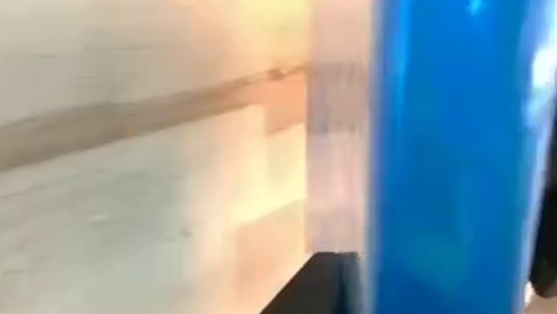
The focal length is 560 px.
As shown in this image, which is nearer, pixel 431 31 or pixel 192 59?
pixel 431 31

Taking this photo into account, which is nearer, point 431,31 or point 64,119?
point 431,31

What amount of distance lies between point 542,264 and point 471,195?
0.16 metres

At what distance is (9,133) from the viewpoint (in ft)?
0.45

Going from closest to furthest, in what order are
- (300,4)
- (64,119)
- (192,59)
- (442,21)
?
(442,21) < (64,119) < (192,59) < (300,4)

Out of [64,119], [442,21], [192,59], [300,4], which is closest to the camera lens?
[442,21]

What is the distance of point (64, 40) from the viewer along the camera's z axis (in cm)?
14.4

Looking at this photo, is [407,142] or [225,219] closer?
[407,142]

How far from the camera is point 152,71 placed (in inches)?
6.56

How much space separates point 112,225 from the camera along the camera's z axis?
0.16 metres

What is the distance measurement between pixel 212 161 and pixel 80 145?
51mm

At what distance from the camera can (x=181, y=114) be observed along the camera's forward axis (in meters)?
0.18

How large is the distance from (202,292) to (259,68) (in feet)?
0.27

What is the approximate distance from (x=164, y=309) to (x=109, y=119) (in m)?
0.07

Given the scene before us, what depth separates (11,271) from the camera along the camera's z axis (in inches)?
5.58

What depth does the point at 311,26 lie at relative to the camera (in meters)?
0.20

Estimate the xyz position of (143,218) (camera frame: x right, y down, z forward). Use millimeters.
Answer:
(-41, 19, 172)

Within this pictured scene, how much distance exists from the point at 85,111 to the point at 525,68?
0.421 ft

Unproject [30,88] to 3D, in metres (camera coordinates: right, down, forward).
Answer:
(-0.060, -0.016, 0.139)

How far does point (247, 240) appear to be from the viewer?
21.2 centimetres

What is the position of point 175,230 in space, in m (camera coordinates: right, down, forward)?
(-0.033, 0.024, 0.183)

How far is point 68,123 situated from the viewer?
0.15 meters

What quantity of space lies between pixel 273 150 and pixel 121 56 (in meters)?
0.08
